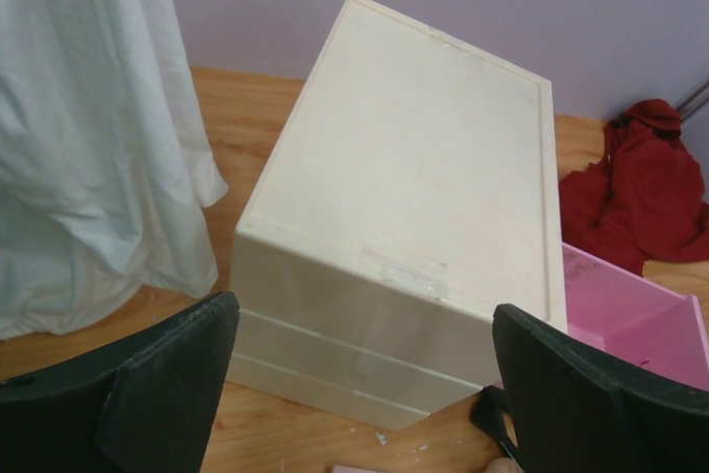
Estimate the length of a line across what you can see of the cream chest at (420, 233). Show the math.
True size ≈ 31.8 cm
Edges: (341, 415), (498, 59)
Size in the image = √((498 - 341)² + (415 - 59)²) = 389 px
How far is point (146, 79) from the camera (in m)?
0.17
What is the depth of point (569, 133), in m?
0.77
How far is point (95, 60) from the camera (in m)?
0.18
